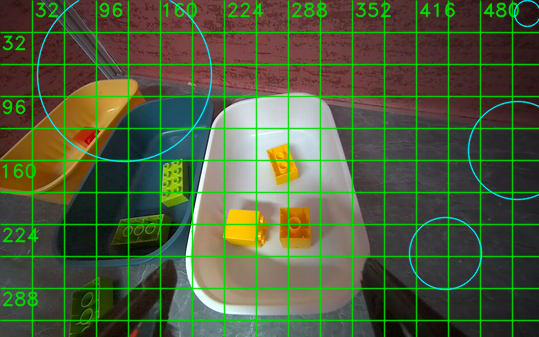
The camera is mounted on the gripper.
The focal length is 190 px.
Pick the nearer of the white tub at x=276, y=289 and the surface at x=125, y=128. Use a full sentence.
In the depth comparison of the white tub at x=276, y=289 and the surface at x=125, y=128, the closer one is the white tub at x=276, y=289.
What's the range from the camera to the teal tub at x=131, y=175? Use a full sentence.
The teal tub at x=131, y=175 sits 12.3 inches from the camera.
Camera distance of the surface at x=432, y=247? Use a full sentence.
The surface at x=432, y=247 is at a depth of 8.0 inches.
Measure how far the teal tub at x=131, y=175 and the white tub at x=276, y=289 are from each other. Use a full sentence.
Going straight from the teal tub at x=131, y=175 to the white tub at x=276, y=289 covers 11.1 inches.
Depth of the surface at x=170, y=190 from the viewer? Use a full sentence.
From the viewpoint of this photo, the surface at x=170, y=190 is 10.8 inches away.
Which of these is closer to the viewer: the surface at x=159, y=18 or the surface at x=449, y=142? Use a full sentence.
In the comparison between the surface at x=159, y=18 and the surface at x=449, y=142, the closer to the camera is the surface at x=449, y=142.
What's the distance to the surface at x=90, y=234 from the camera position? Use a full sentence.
From the lens, the surface at x=90, y=234 is about 9.6 inches away.
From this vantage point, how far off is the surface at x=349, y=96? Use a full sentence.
The surface at x=349, y=96 has a depth from the camera of 14.1 inches.
